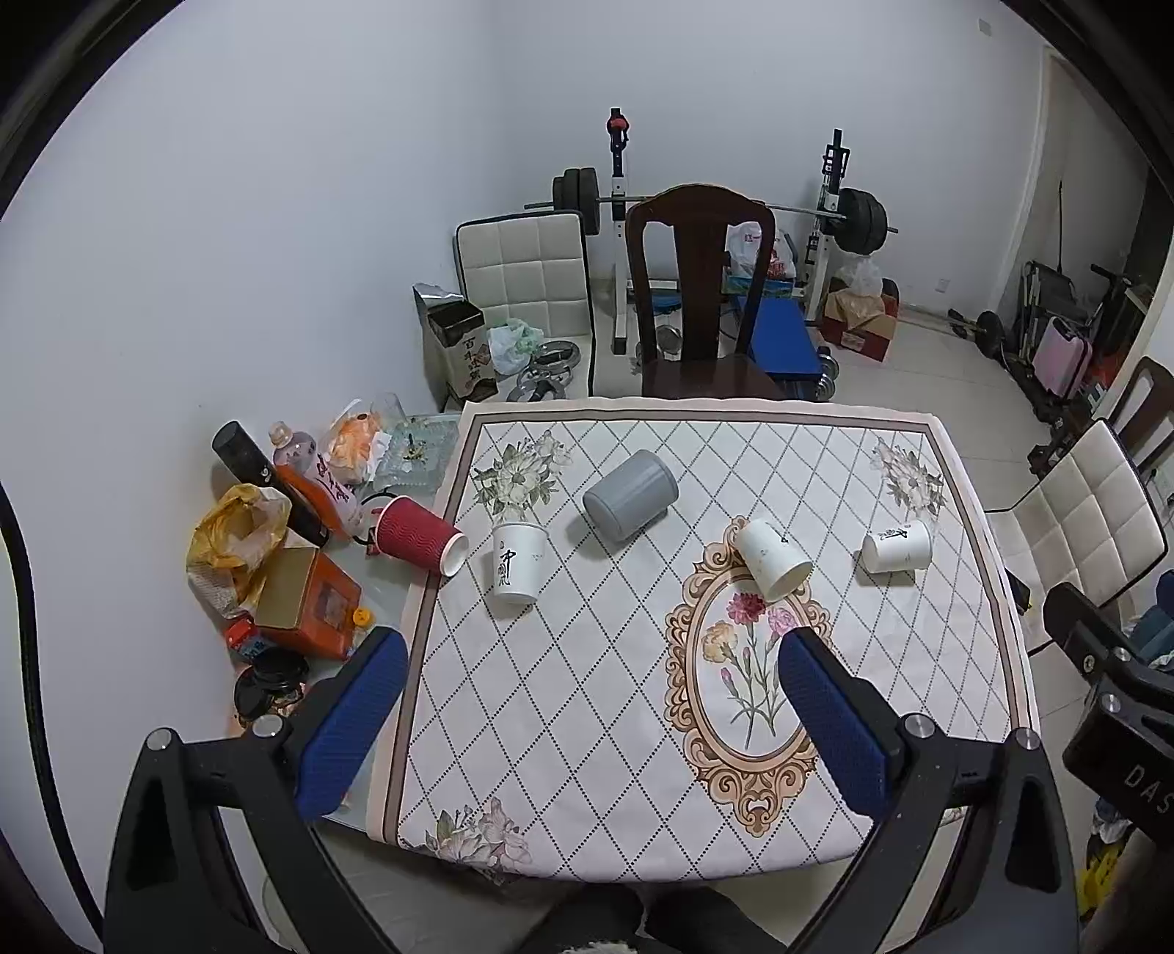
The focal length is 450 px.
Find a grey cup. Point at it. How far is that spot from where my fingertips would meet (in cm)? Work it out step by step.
Where the fingertips would meet: pixel (588, 612), depth ≈ 13.1 cm
Grey cup: pixel (637, 492), depth ≈ 54.6 cm
Forward = object depth − fingertip depth = 54.6 − 13.1 = 41.5 cm
Right of the fingertips ≈ 6.0 cm
Down from the fingertips ≈ -3.9 cm
Distance = √(forward² + right² + down²) = √(41.5² + 6.0² + (-3.9)²) = 42.1 cm
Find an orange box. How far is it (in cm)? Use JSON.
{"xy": [307, 604], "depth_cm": 45.0}
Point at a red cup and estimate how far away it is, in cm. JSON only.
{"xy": [409, 531], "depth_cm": 54.2}
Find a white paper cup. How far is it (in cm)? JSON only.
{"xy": [899, 548], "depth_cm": 47.9}
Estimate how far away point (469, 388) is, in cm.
117.5
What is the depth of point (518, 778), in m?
0.420
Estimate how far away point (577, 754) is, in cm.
43.4
